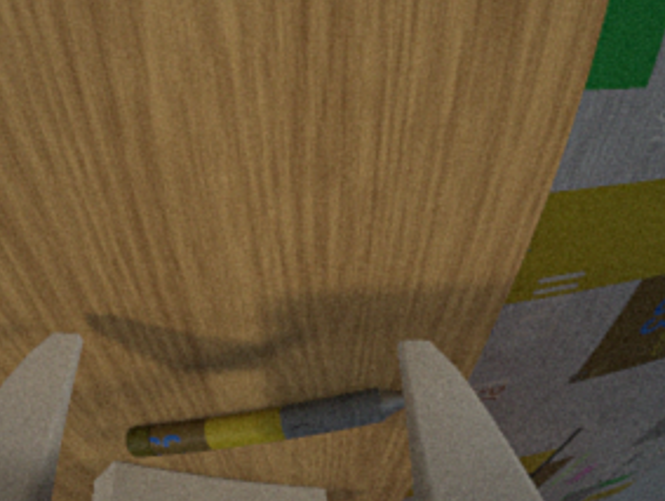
**Report the point-to-point distance between the spot at (363, 351) and the pen at (266, 424).
A) 2 centimeters
B) 4 centimeters**
B

**distance the spot at (205, 481) and the spot at (377, 217)
A) 16 centimeters
B) 25 centimeters**
A

**I want to know how far the pen at (266, 424) is from the camera.
A) 16 centimeters
B) 7 centimeters
C) 4 centimeters
D) 10 centimeters**
A

**Could you figure out which of the spot at (203, 302) and the spot at (562, 59) is farther away?
A) the spot at (562, 59)
B) the spot at (203, 302)**
B

**For this image, determine the depth of the spot at (205, 481).
A) 45 centimeters
B) 22 centimeters
C) 94 centimeters
D) 10 centimeters**
B

**Could you check which is nearer to the camera, the spot at (363, 351) or the spot at (605, 377)?
A) the spot at (605, 377)
B) the spot at (363, 351)**
B

**Could you estimate how far the spot at (377, 217) is from the camera?
A) 7 centimeters
B) 5 centimeters
C) 11 centimeters**
C

**How far away does the spot at (567, 328) sit from the point where this was shot?
A) 5 centimeters
B) 9 centimeters
C) 16 centimeters
D) 28 centimeters**
C

